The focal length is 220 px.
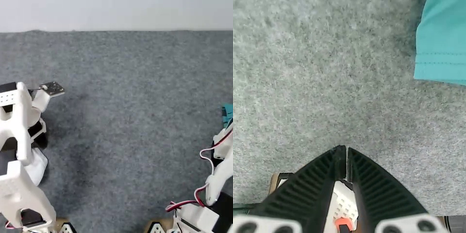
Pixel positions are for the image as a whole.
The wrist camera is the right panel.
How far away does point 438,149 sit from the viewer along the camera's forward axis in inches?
8.48

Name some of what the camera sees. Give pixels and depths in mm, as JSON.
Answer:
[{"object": "teal shirt", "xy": [465, 44], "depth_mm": 138}]

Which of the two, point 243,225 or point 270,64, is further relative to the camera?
point 270,64

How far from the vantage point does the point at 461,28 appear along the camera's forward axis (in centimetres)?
13.6

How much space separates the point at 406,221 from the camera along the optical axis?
0.074 m

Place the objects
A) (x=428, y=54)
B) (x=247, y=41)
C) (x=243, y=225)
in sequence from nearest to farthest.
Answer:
(x=243, y=225) < (x=428, y=54) < (x=247, y=41)

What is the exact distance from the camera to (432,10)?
0.452ft

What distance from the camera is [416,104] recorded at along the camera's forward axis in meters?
0.192

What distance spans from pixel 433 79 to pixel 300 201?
0.377 feet

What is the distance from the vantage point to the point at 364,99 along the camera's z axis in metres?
0.196

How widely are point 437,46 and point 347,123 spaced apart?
0.347 feet

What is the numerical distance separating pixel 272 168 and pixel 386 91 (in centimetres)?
15.9

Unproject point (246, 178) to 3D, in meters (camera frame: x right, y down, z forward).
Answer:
(-0.124, 0.074, 0.273)

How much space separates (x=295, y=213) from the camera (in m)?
0.083

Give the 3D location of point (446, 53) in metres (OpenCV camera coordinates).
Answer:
(0.064, -0.041, 0.142)

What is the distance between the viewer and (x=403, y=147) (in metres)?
0.219

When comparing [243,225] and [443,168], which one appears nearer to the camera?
[243,225]

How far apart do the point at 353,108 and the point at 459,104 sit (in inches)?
3.69
